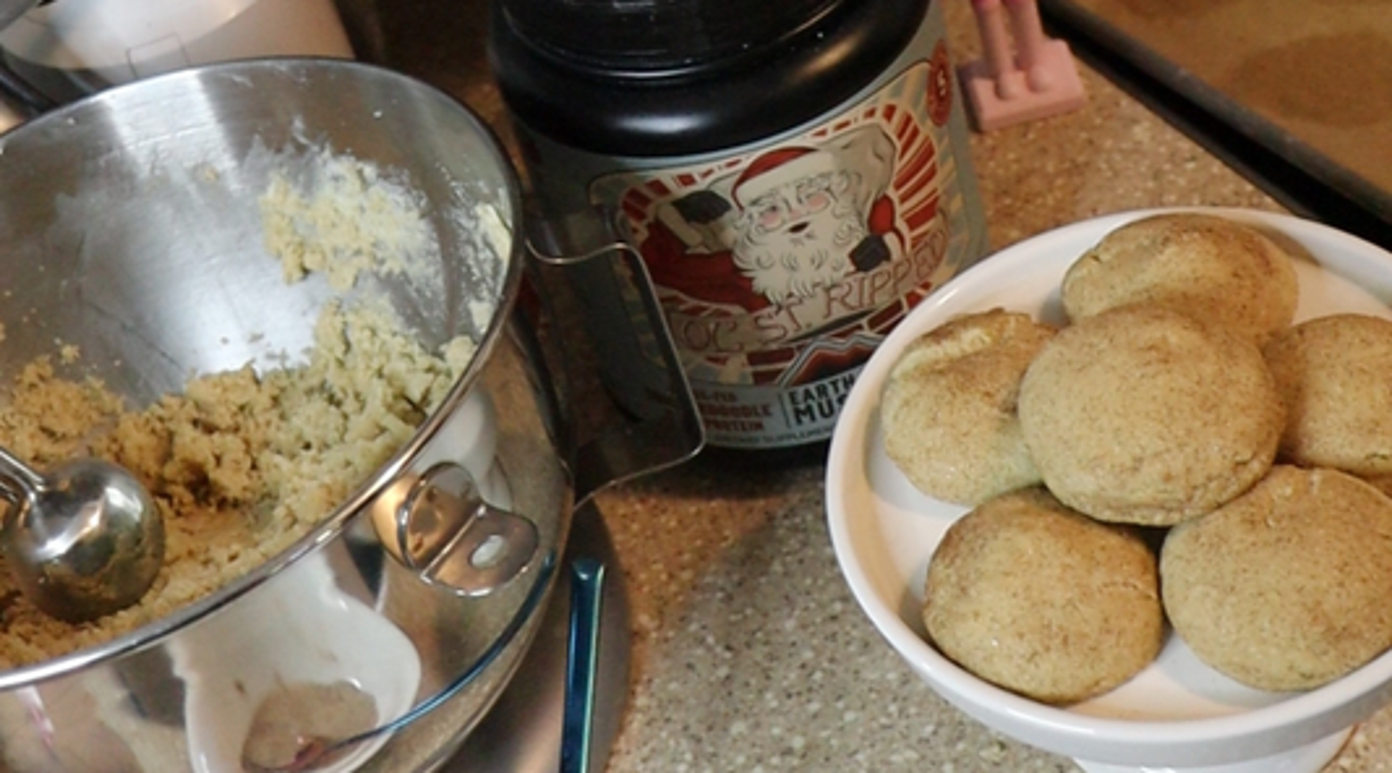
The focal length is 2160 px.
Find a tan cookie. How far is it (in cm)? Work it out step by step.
Pixel: (1150, 416)
Edges: (1019, 408), (1283, 421)
Apparent size = √((1283 − 1019)² + (421 − 408)²) = 264 px
True size ≈ 6.8 cm
Distance = focal length × true size ÷ apparent size = 2160 × 6.8 ÷ 264 = 55.6 cm
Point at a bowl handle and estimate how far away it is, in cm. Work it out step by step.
Pixel: (646, 359)
Edges: (573, 218), (646, 473)
Apparent size = √((646 − 573)² + (473 − 218)²) = 265 px
True size ≈ 8.3 cm
Distance = focal length × true size ÷ apparent size = 2160 × 8.3 ÷ 265 = 67.7 cm
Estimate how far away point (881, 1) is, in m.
0.630
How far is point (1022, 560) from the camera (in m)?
0.568
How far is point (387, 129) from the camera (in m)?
0.697
